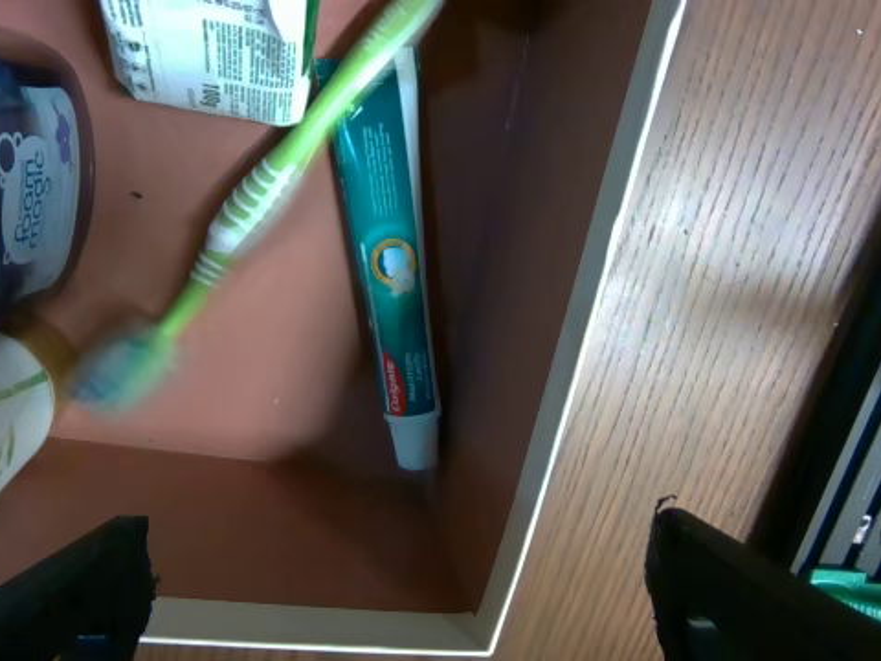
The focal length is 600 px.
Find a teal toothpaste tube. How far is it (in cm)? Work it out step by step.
Pixel: (377, 136)
Edges: (374, 89), (399, 463)
Size in pixels = √((399 - 374)² + (463 - 89)²) = 375 px
True size ≈ 13.0 cm
Distance = focal length × true size / size in pixels = 600 × 13.0 / 375 = 20.8 cm
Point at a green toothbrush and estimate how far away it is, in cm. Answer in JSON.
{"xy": [123, 373], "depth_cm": 20.4}
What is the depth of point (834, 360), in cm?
26.0
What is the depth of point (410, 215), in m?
0.201
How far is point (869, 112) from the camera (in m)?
0.231
